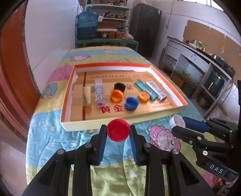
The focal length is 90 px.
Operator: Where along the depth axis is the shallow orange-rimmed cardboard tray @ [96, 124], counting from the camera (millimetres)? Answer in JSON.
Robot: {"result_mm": 152}
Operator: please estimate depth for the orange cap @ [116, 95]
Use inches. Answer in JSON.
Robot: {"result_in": 9.0}
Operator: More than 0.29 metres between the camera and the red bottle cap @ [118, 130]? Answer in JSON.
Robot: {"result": false}
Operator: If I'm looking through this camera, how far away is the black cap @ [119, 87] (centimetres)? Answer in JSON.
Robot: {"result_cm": 24.3}
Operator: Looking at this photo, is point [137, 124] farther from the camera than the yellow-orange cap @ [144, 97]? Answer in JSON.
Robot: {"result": false}
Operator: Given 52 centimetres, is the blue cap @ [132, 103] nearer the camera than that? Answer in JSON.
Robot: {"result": true}
